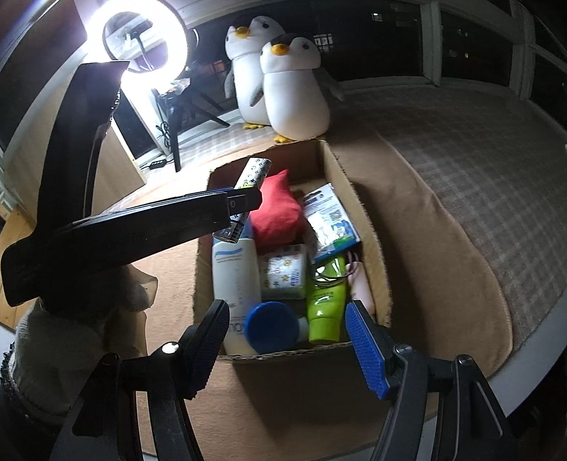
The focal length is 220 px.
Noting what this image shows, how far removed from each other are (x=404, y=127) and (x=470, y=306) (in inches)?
14.74

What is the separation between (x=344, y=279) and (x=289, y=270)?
5.5 cm

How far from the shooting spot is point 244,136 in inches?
19.75

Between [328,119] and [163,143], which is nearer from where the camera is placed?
[328,119]

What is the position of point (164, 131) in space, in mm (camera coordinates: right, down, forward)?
(-310, -265, 493)

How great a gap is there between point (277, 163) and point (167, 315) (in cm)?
26.8

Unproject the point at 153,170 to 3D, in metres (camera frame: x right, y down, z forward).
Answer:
(-0.365, -0.174, 0.546)

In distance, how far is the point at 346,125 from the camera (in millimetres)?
424

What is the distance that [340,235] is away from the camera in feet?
0.76

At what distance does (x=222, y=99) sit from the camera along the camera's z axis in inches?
21.59

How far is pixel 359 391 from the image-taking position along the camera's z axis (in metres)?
0.16

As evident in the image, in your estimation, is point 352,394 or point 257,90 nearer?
point 352,394

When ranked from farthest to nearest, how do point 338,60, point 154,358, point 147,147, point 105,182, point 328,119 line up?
point 147,147 → point 338,60 → point 105,182 → point 328,119 → point 154,358

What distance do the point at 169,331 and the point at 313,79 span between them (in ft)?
1.43

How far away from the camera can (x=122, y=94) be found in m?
0.41

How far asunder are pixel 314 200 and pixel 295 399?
0.23m

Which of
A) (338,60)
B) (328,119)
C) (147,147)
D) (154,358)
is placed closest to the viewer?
(154,358)

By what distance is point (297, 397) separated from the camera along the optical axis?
0.17 meters

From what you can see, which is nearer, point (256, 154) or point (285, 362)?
point (285, 362)

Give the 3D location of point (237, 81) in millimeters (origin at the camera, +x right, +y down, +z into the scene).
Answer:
(-106, -344, 428)

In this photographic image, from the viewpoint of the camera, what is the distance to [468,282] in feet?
0.63

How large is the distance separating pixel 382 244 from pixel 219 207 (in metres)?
0.21

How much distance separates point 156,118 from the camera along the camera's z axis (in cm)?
49.2
